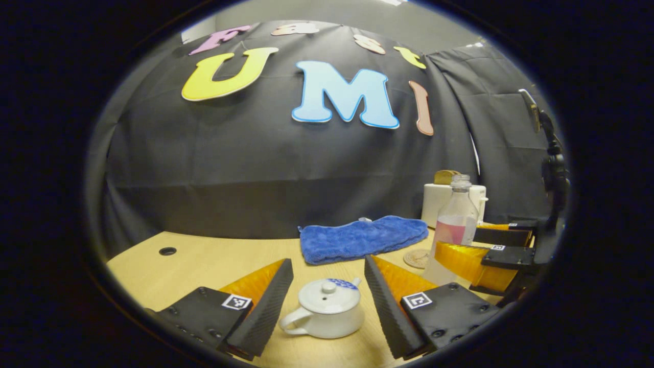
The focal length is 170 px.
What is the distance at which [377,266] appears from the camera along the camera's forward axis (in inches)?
4.61

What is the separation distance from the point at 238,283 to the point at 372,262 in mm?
110

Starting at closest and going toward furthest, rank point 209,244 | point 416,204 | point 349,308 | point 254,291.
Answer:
point 254,291, point 349,308, point 209,244, point 416,204

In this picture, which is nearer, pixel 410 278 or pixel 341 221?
pixel 410 278

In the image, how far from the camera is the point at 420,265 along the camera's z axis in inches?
9.82

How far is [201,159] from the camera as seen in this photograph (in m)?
0.354

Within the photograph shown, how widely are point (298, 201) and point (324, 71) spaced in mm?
512

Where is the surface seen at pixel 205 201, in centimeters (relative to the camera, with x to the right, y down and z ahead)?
(-34.4, 4.1, 36.9)

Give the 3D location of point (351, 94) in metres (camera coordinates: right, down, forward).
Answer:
(0.084, -0.360, 0.465)

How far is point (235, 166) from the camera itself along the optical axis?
1.272ft

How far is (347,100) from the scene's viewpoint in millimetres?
462

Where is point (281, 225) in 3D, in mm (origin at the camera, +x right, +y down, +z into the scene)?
(-130, 121, 441)

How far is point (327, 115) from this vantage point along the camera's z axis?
17.68 inches

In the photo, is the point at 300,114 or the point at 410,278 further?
the point at 300,114

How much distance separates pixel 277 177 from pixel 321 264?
27.1 centimetres

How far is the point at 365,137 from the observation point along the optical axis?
0.487 m

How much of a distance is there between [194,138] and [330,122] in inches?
16.51

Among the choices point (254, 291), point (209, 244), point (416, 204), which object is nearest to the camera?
point (254, 291)

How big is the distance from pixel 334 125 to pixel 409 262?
0.452 metres

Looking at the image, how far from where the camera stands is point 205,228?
0.378 m

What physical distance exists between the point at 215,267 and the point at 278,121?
1.461 feet

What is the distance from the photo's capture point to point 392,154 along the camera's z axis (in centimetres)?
51.9
